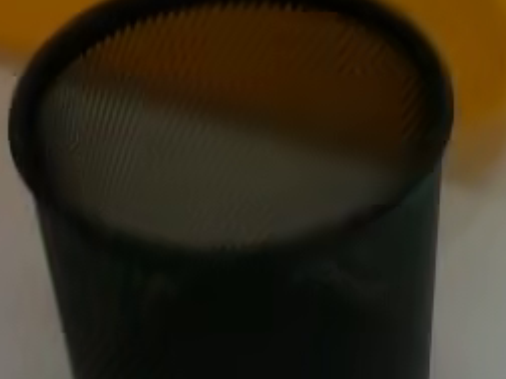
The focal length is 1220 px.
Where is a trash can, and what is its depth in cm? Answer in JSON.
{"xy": [229, 135], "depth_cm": 28.3}
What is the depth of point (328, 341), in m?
0.221
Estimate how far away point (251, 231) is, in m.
0.300
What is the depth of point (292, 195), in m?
0.291
